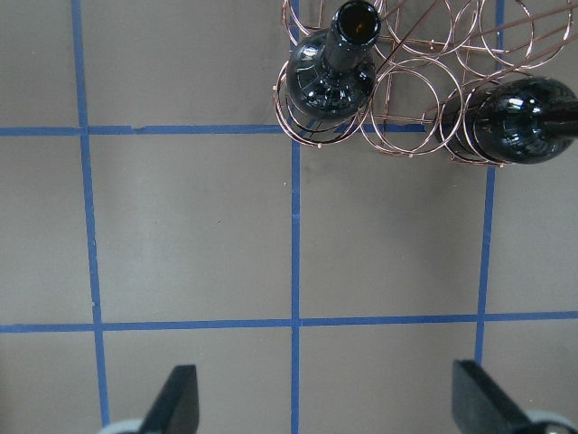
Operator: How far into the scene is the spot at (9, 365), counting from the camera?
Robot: About 52.0 cm.
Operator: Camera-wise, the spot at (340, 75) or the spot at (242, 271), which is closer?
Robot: The spot at (340, 75).
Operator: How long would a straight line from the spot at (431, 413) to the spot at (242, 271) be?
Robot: About 31.6 cm.
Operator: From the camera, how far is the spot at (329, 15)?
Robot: About 47.4 cm.
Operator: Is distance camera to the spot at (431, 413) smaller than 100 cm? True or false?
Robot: True.
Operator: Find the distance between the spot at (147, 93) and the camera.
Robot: About 47.7 cm.
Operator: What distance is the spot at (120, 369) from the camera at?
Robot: About 52.7 cm.
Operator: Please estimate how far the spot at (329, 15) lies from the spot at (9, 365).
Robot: About 57.7 cm.
